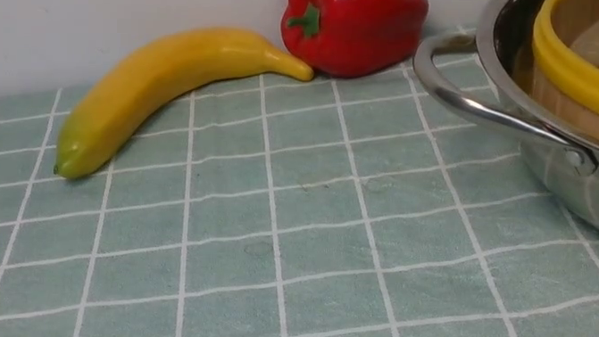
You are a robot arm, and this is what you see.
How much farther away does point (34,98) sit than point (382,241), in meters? 0.161 meters
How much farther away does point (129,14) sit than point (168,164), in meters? 0.071 meters
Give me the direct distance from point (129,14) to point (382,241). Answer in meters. 0.254 meters
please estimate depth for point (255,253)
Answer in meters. 0.396 meters
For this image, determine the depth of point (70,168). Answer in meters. 0.455 meters
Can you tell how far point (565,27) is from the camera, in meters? 0.418 meters
